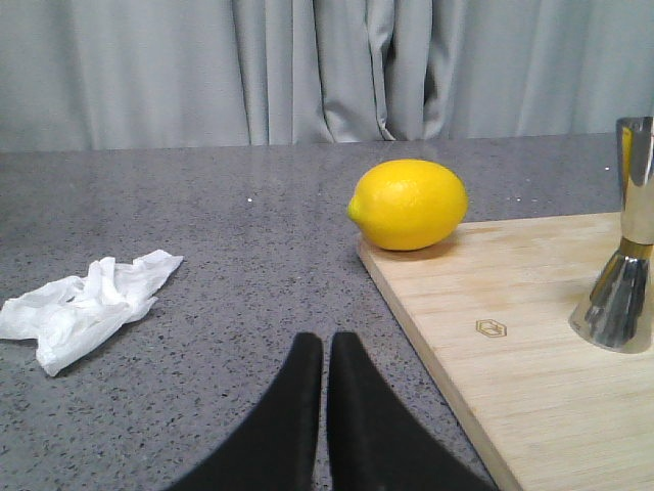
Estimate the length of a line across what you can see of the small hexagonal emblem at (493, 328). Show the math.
Real size ≈ 1.7 cm
Opposite edges: (476, 328), (506, 328)
Size in pixels = 506 - 476 = 30 px
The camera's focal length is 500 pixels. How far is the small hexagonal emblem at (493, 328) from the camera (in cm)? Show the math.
Depth = focal length × real size / size in pixels = 500 × 1.7 / 30 = 28.3 cm
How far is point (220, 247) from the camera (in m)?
0.406
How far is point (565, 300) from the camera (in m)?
0.314
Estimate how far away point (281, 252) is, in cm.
40.1
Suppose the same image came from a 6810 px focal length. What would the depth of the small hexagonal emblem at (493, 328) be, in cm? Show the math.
Depth = focal length × real size / size in pixels = 6810 × 1.7 / 30 = 385.9 cm
